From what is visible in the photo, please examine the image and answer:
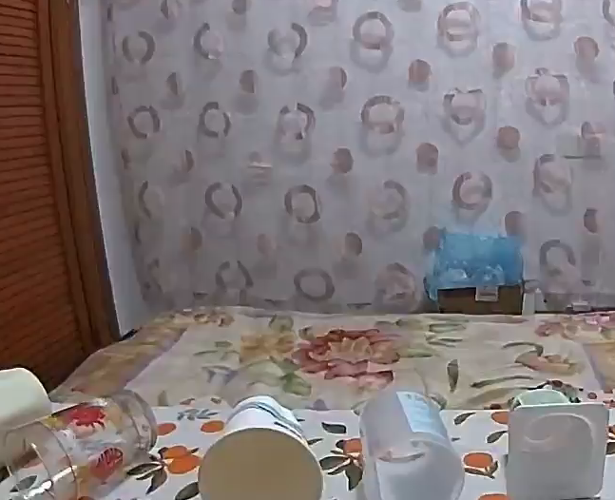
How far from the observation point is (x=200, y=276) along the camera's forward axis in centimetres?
245.3

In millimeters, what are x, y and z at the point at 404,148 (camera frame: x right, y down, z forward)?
(362, -391, 2186)

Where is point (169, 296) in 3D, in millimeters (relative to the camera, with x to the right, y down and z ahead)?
(-600, 190, 2499)

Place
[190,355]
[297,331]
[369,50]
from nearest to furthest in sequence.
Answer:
1. [190,355]
2. [297,331]
3. [369,50]

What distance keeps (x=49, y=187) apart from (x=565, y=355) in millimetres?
1305

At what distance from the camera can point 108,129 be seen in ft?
7.926

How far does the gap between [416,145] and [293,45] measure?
61.9cm

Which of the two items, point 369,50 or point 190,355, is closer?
point 190,355

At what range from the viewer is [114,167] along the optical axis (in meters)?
2.444

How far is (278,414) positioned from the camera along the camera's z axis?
373mm

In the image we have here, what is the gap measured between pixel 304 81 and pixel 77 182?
104.7 centimetres

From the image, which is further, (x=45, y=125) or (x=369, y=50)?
(x=369, y=50)

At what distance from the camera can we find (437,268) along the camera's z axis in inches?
85.38

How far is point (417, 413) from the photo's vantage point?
33.8 cm

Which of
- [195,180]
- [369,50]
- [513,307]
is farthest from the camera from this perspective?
[195,180]

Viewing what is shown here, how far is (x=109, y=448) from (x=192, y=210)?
2084 mm

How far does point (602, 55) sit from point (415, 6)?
0.716 m

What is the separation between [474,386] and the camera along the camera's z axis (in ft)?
3.603

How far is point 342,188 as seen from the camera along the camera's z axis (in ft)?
7.429

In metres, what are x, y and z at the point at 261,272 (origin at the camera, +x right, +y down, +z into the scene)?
(-0.186, 0.090, 2.394)

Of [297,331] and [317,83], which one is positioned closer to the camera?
[297,331]

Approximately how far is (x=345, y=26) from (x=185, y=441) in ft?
6.554

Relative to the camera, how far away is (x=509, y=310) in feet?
6.397
